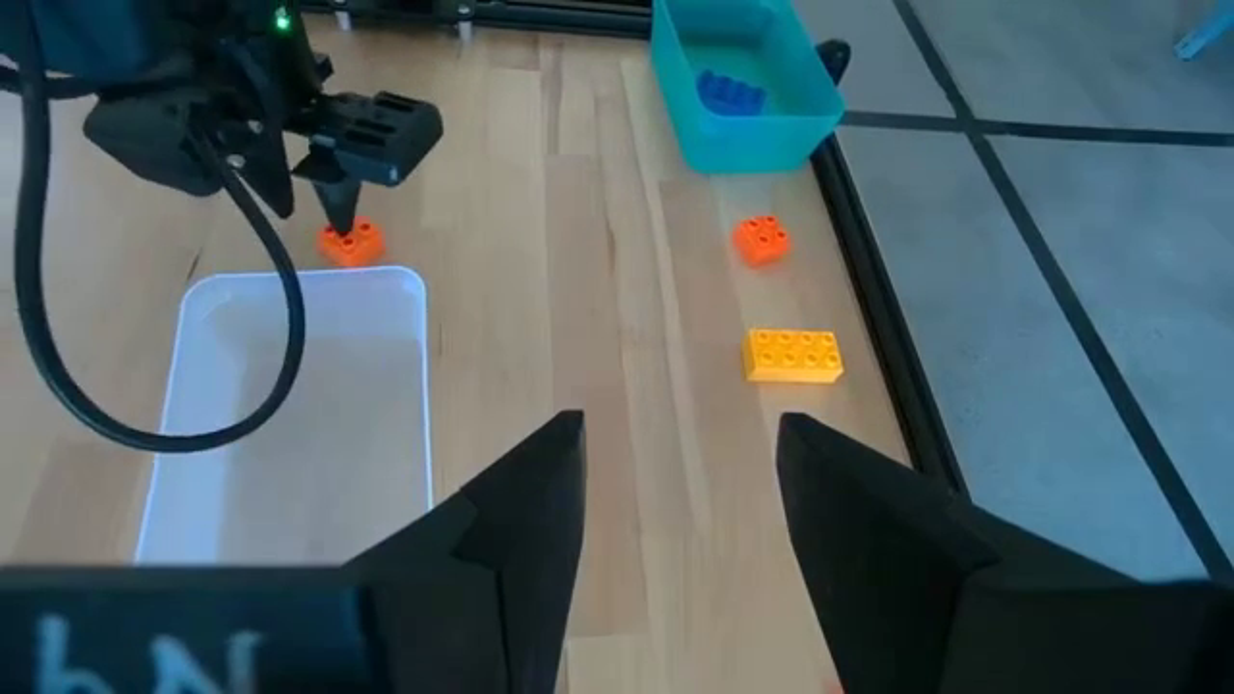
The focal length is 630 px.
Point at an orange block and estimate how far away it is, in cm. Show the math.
Pixel: (760, 238)
Endpoints: (750, 218), (772, 261)
Apparent size = √((772 − 750)² + (261 − 218)²) = 48 px
Real size ≈ 3.9 cm
Distance from the camera = focal length × real size / apparent size = 630 × 3.9 / 48 = 51.2 cm
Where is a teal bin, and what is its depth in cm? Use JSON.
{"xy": [739, 39], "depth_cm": 62.5}
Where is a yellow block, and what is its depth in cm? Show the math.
Pixel: (785, 355)
Endpoints: (743, 356), (839, 356)
Apparent size = 839 − 743 = 96 px
Real size ≈ 7.0 cm
Distance from the camera = focal length × real size / apparent size = 630 × 7.0 / 96 = 45.9 cm
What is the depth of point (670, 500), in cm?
39.2
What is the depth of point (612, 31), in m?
0.614
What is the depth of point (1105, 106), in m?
2.165
